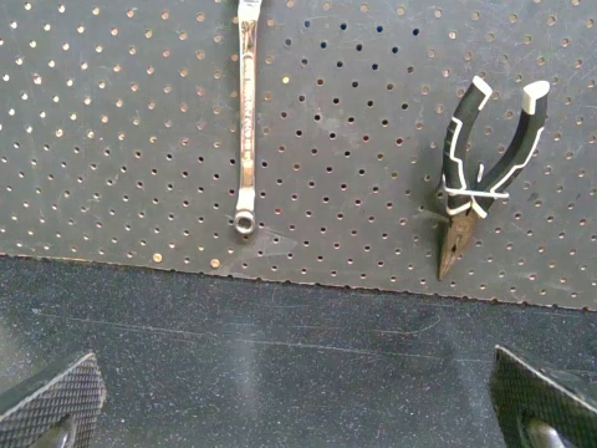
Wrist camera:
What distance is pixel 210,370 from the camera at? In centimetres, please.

27.5 centimetres

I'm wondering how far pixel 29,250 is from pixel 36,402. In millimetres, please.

347 millimetres

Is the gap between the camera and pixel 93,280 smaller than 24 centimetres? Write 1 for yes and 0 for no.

0

